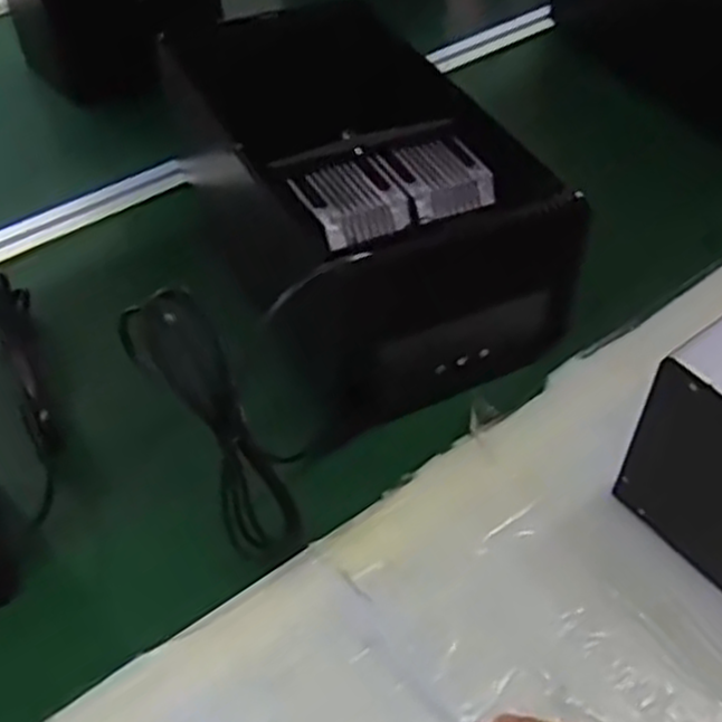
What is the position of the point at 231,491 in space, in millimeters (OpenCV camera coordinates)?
(-79, 81, 541)

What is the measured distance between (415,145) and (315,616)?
1.169 ft

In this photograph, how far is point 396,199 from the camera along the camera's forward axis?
0.641m

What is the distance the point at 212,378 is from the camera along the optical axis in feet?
1.721

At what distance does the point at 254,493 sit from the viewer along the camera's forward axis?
54.2 cm

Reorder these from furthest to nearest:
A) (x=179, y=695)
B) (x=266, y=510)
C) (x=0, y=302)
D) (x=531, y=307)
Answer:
(x=0, y=302)
(x=531, y=307)
(x=266, y=510)
(x=179, y=695)

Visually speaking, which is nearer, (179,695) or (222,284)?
(179,695)

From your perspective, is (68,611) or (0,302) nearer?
(68,611)

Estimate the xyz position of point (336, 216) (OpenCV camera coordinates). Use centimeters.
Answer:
(-1.6, -10.1, 62.8)

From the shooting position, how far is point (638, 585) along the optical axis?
52.2cm

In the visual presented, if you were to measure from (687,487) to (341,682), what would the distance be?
23.1 cm

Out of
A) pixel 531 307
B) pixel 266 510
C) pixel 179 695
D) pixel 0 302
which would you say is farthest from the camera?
pixel 0 302

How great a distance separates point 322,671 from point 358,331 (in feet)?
0.701

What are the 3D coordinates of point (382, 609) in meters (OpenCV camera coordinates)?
(0.013, 0.151, 0.522)

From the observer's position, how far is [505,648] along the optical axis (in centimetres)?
50.1

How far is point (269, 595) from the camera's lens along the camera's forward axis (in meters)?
0.529

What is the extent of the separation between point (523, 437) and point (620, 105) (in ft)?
1.251

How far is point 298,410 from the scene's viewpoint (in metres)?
0.622

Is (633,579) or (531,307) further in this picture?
(531,307)

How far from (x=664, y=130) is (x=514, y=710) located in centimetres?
54.4

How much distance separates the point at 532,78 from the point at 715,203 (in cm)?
28.5

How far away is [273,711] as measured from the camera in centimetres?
48.3

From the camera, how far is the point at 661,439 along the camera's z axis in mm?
499
